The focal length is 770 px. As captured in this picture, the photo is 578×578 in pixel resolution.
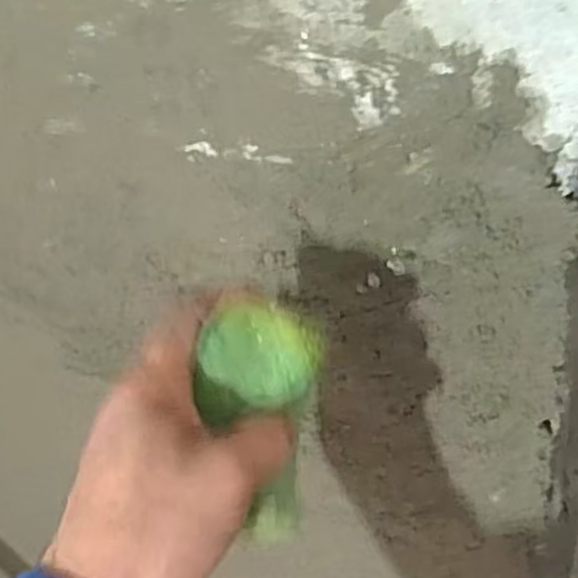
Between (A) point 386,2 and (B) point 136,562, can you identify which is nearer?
(B) point 136,562

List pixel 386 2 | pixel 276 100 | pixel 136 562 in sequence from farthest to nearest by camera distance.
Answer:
pixel 276 100, pixel 386 2, pixel 136 562

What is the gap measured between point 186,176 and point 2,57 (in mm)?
118

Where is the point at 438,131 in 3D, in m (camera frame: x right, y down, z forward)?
(0.069, -0.073, 0.348)

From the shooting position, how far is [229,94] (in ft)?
1.273

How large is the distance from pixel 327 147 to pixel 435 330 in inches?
4.84

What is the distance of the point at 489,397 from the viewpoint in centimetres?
44.6

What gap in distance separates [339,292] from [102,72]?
6.84 inches

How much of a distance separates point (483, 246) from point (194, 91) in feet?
0.545

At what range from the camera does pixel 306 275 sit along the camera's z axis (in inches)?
17.37

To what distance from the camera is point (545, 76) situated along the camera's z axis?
12.25 inches

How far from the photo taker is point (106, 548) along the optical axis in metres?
0.279

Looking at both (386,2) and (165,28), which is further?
(165,28)

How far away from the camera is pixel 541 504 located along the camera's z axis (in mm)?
491

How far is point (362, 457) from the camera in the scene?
530 millimetres

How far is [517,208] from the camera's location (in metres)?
0.352

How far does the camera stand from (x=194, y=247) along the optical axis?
18.36 inches

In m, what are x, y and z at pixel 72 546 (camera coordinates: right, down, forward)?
(-0.074, 0.089, 0.284)

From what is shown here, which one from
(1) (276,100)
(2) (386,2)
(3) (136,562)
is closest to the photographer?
(3) (136,562)

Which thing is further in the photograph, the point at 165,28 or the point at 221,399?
the point at 165,28

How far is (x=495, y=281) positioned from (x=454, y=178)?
0.063 m

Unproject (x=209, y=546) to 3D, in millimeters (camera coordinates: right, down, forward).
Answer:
(-28, 93, 289)

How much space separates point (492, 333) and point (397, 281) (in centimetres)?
5.9
